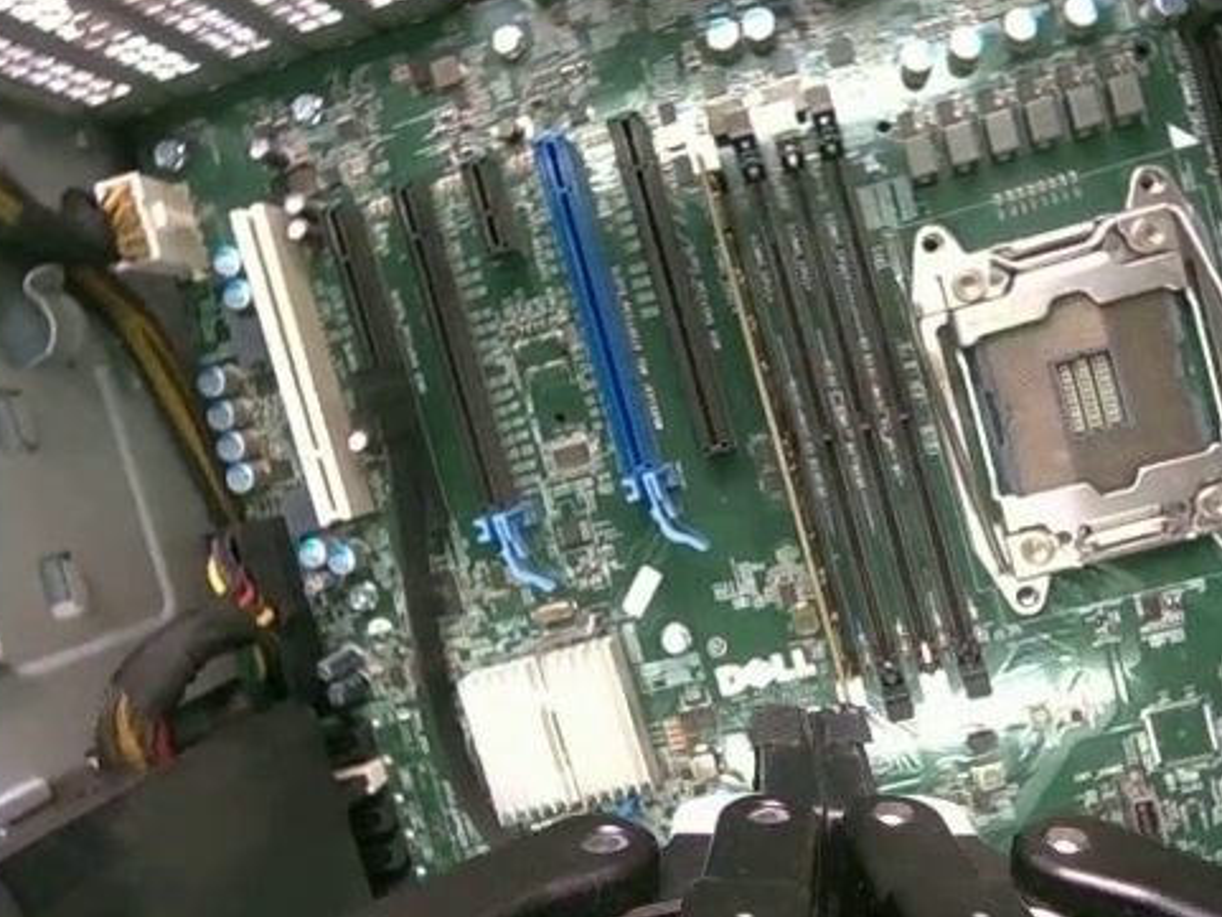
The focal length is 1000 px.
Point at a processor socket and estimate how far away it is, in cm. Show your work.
Pixel: (1086, 359)
Edges: (1057, 232), (1138, 550)
Span in the image = √((1138 − 1057)² + (550 − 232)²) = 328 px
Real span ≈ 8.3 cm
Distance from the camera = focal length × real span / span in the image = 1000 × 8.3 / 328 = 25.3 cm
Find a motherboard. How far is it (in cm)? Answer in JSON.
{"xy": [887, 295], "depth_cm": 25.9}
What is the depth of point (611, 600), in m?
0.273
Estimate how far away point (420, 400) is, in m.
0.274
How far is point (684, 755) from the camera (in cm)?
27.3
